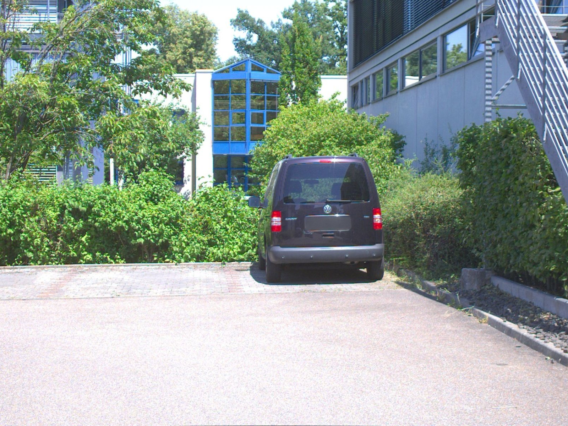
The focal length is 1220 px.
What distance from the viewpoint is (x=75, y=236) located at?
21723 mm

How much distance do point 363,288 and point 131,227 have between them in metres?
5.90

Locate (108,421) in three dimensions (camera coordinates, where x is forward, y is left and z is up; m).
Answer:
(8.03, 1.16, -1.37)

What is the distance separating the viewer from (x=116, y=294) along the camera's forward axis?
1657cm

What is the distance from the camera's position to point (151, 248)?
22.0m

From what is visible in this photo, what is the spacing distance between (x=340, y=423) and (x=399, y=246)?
43.5 ft

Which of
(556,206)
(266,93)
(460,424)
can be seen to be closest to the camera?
(460,424)

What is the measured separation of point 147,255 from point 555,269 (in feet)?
36.1

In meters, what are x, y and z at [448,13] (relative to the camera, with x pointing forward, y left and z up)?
(29.25, -3.95, 4.76)

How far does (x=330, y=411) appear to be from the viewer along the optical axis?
838 cm

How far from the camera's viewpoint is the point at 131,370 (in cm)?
1033

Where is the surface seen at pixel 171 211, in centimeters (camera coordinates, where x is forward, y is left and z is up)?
(2140, 198, 2)

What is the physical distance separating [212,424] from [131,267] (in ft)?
43.6

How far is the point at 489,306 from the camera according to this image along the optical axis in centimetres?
1388

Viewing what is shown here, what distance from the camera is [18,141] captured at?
2389 centimetres

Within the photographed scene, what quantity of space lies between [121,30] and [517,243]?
41.2 ft

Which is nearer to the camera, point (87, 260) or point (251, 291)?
point (251, 291)

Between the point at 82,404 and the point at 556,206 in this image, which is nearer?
the point at 82,404

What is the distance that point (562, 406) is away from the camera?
338 inches

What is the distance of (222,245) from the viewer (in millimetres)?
22071

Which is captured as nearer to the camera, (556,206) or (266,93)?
(556,206)

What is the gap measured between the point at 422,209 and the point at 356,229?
1.33 meters

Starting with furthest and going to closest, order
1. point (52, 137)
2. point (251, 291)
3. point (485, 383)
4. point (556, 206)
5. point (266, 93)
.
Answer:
point (266, 93) → point (52, 137) → point (251, 291) → point (556, 206) → point (485, 383)
